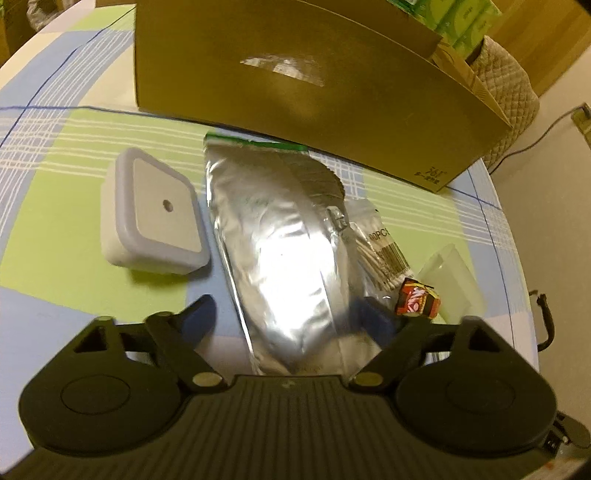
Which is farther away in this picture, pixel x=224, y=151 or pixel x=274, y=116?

pixel x=274, y=116

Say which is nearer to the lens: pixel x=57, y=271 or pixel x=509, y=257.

pixel x=57, y=271

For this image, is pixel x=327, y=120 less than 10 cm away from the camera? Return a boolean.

false

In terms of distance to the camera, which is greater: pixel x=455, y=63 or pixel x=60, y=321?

pixel x=455, y=63

